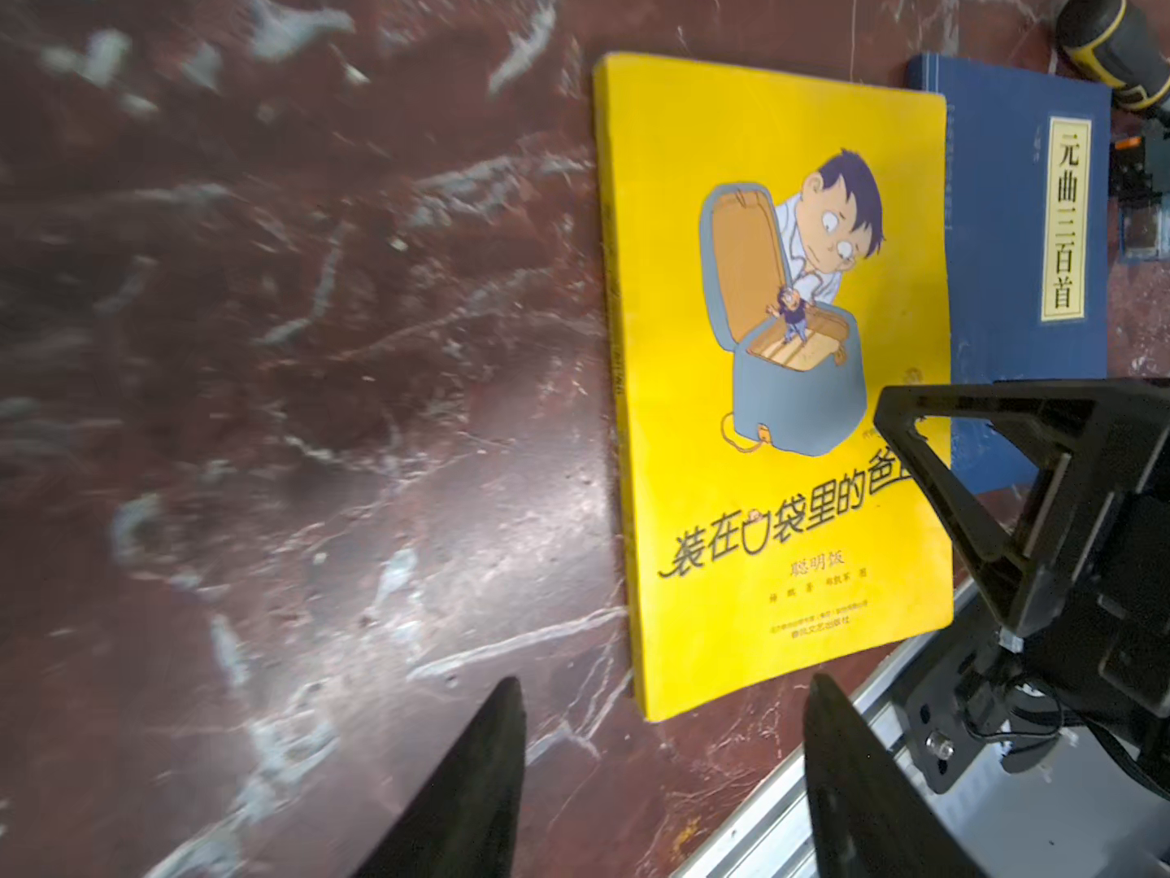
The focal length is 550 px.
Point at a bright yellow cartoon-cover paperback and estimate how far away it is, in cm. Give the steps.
Pixel: (771, 181)
Endpoints: (768, 72), (803, 665)
Size in the image = √((803 − 768)² + (665 − 72)²) = 594 px
Actual size ≈ 21.4 cm
Depth = focal length × actual size ÷ size in the image = 550 × 21.4 ÷ 594 = 19.8 cm
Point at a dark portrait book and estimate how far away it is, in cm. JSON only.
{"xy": [1025, 120], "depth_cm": 25.8}
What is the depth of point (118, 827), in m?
0.143
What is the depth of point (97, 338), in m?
0.131
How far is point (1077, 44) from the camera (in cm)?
26.7
